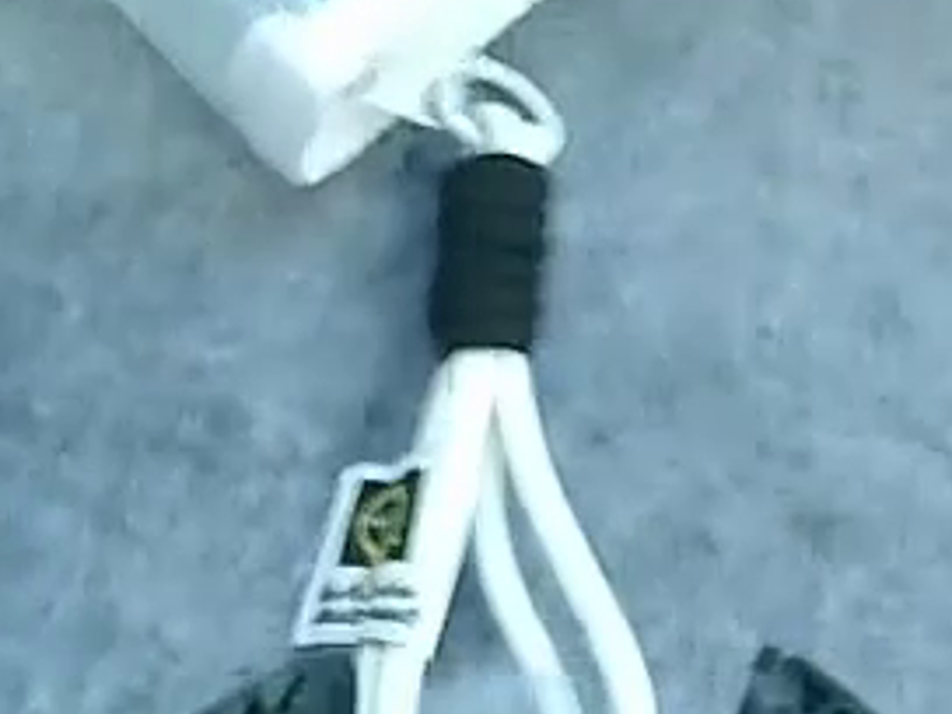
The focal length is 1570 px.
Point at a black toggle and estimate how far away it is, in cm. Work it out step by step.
Pixel: (484, 299)
Edge pixels: (437, 253), (545, 259)
Size in pixels = √((545 − 437)² + (259 − 253)²) = 108 px
Real size ≈ 1.6 cm
Depth = focal length × real size ÷ size in pixels = 1570 × 1.6 ÷ 108 = 23.3 cm
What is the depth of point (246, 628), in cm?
22.6
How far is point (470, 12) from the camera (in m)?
0.24
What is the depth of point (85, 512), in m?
0.23
